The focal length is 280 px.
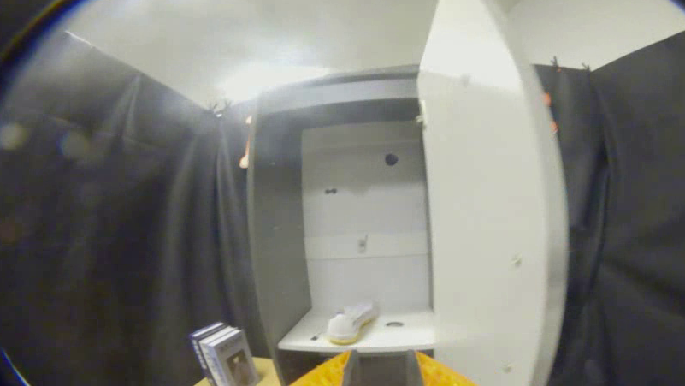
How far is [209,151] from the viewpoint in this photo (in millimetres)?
1183

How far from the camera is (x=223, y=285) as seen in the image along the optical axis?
1075 mm

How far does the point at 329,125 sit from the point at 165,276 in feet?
2.77

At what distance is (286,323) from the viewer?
22.55 inches

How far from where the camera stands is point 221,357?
617mm

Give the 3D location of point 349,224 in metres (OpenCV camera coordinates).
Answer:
(0.019, 0.102, 0.789)

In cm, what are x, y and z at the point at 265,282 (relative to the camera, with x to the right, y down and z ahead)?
(-16.4, 20.0, 53.5)

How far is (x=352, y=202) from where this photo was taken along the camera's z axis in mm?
800

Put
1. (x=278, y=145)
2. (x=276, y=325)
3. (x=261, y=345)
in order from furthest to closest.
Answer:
(x=261, y=345), (x=278, y=145), (x=276, y=325)

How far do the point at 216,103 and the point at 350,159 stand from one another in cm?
91.2

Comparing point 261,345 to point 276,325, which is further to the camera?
point 261,345

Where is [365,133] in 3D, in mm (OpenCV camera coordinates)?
(64, -206, 833)

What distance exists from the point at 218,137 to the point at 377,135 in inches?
32.27

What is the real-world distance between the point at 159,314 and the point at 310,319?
2.083 ft

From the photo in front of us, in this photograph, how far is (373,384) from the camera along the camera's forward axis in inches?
21.71

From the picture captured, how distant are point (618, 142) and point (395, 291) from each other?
107.5cm

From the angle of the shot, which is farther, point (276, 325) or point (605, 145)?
point (605, 145)

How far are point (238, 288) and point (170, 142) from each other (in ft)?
2.42

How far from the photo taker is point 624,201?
2.061 ft

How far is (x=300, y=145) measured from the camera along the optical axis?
852mm

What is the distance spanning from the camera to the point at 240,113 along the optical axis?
1.26 metres

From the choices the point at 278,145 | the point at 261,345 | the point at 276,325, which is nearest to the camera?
the point at 276,325

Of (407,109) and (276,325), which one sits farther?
(407,109)
